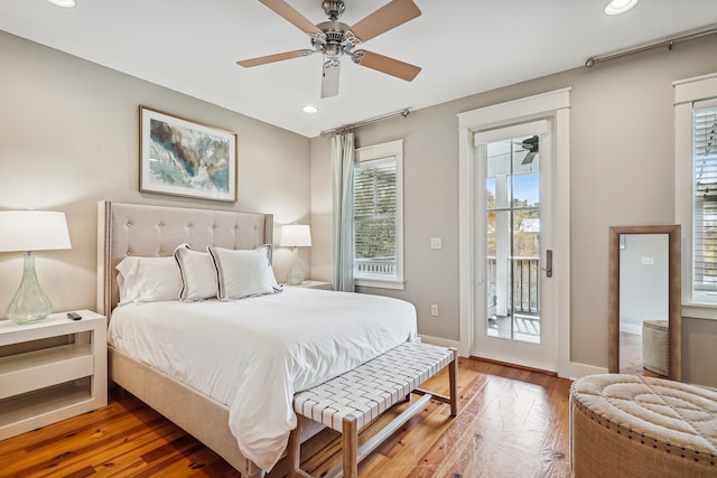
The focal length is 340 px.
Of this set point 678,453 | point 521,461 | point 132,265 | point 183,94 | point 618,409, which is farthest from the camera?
point 183,94

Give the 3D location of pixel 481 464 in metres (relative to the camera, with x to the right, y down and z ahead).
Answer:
(0.66, 1.20, 1.82)

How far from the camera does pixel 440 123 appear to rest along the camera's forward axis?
3.57 meters

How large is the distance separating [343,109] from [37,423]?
11.7 ft

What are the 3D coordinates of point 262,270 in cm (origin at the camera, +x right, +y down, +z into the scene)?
(-84, 28, 300)

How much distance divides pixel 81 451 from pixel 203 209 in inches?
82.5

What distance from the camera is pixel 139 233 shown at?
2.90 m

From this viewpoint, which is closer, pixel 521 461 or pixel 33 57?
pixel 521 461

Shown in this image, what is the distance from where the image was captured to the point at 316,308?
2.32m

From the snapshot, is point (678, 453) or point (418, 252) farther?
point (418, 252)

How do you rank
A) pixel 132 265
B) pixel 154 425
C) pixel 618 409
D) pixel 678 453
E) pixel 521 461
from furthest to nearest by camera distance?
pixel 132 265
pixel 154 425
pixel 521 461
pixel 618 409
pixel 678 453

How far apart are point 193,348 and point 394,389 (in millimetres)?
1130

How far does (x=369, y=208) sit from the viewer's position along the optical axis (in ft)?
13.7

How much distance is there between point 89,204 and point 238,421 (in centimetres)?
229

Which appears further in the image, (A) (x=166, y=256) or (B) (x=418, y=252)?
(B) (x=418, y=252)

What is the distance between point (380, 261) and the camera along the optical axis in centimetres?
411

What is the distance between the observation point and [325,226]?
4.56m

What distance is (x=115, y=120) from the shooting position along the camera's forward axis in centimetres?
287

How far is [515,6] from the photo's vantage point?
2.09 m

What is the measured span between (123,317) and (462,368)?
284cm

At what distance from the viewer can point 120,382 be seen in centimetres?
244

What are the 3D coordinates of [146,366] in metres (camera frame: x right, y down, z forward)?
(-1.36, 0.82, 2.19)

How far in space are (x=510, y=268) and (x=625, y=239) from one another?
92cm
